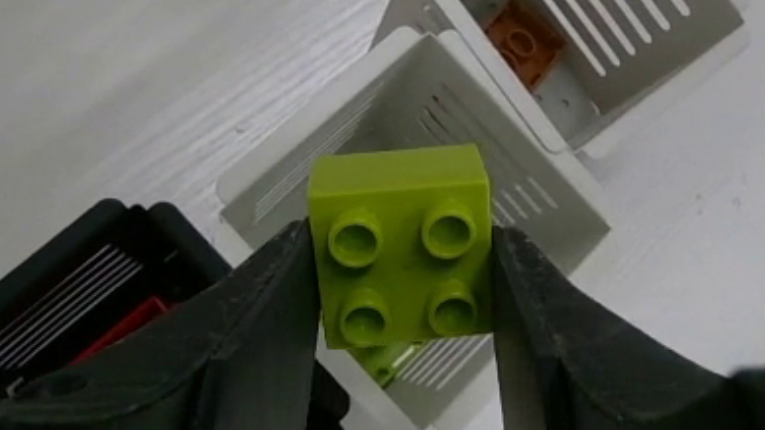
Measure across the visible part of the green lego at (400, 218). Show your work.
Actual size ≈ 3.4 cm
Opposite edges: (395, 152), (410, 340)
Size in pixels = √((410 − 395)² + (340 − 152)²) = 189 px
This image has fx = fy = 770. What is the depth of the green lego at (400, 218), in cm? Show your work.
Distance = focal length × actual size / size in pixels = 770 × 3.4 / 189 = 13.9 cm
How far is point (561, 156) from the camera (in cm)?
21.0
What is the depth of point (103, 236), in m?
0.183
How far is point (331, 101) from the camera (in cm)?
19.9
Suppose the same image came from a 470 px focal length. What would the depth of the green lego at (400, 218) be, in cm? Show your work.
Distance = focal length × actual size / size in pixels = 470 × 3.4 / 189 = 8.5 cm
